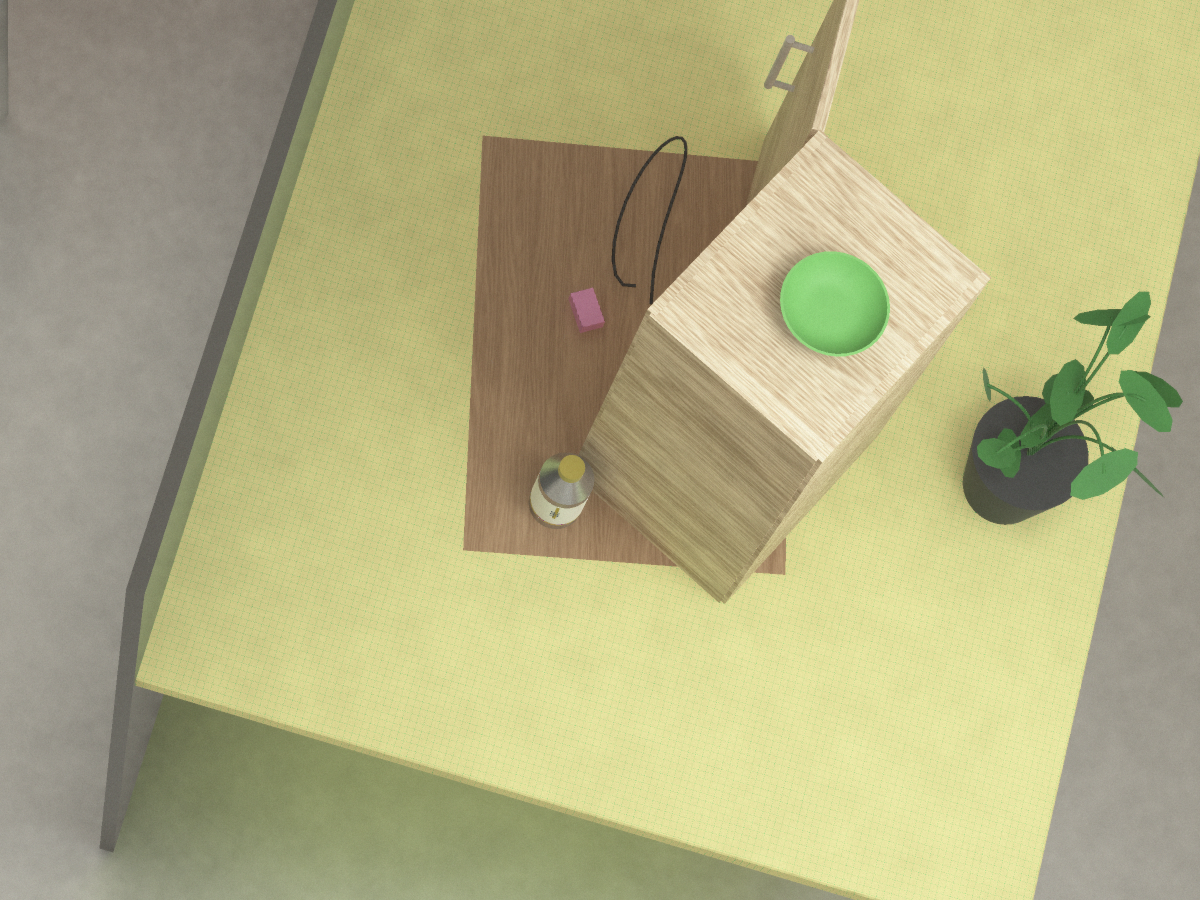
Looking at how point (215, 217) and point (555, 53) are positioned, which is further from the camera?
point (215, 217)

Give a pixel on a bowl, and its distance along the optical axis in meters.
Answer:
(835, 303), 3.761 meters

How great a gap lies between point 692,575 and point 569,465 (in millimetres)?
228

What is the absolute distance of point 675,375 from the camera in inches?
149.58

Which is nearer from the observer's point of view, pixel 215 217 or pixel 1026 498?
pixel 1026 498

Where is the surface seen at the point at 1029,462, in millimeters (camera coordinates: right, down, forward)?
(508, 15, 4196)

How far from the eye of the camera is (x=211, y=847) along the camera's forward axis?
4963mm

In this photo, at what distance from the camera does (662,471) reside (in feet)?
13.228

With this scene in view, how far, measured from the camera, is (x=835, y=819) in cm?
415.6

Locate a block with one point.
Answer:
(586, 310)

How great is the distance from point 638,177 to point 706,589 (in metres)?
0.531

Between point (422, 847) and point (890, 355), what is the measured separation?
152.3 centimetres

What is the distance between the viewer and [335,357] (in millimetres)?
4240

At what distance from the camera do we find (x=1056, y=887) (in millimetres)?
5135

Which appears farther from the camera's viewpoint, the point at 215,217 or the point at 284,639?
the point at 215,217

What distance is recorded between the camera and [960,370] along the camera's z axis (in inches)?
171.66

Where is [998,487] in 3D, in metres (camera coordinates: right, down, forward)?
(0.470, 0.044, 4.180)

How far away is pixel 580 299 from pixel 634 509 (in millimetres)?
281

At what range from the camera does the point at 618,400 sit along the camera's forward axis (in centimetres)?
396.6
